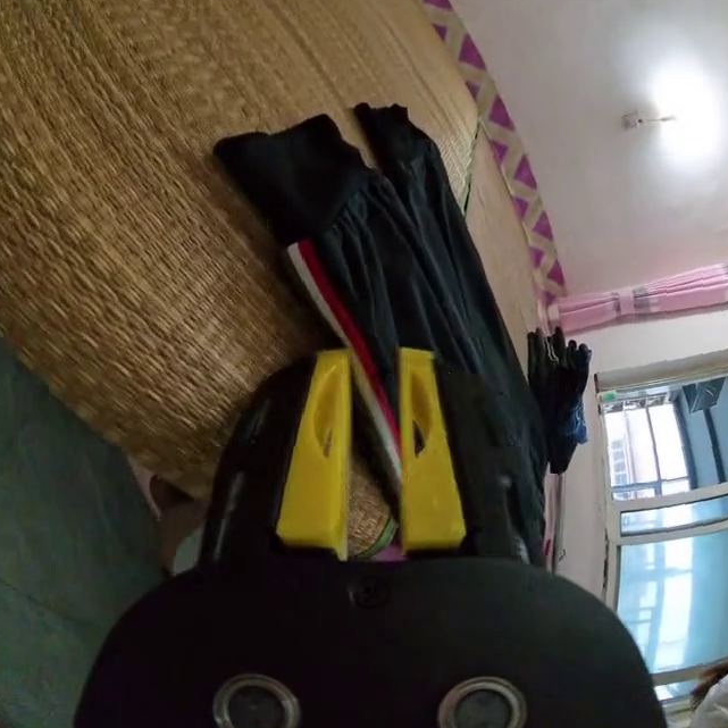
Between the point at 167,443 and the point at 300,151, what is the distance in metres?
0.182

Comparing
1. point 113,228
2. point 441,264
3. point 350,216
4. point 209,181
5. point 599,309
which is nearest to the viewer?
point 113,228

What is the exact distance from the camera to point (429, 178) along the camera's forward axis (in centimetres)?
30.9

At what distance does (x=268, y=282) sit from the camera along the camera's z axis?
16.2 centimetres

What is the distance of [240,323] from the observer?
0.146m

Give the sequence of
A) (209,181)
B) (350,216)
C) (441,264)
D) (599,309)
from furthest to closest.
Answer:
(599,309), (441,264), (350,216), (209,181)

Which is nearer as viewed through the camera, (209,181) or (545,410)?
(209,181)

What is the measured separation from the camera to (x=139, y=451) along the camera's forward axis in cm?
12.3

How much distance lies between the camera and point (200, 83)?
5.32 inches

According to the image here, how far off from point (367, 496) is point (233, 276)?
0.528 ft

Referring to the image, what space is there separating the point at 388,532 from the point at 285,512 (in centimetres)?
17.8

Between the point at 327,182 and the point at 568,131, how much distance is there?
204.9cm

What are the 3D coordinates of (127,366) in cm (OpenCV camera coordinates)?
(-9.4, 0.2, 10.8)

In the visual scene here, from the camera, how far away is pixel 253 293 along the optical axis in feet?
0.506

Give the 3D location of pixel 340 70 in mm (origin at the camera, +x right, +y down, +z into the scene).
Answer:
(-34, -338, 274)

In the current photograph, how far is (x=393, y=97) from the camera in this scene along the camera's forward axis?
388 millimetres

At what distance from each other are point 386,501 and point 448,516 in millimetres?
168

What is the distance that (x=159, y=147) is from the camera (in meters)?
0.115

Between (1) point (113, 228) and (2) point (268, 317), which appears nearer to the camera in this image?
(1) point (113, 228)

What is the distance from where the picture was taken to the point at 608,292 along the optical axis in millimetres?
1809

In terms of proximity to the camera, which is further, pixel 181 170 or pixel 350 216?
pixel 350 216

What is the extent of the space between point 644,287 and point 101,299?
256.4cm

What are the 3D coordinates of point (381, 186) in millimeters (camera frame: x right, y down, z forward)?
(12, -140, 228)
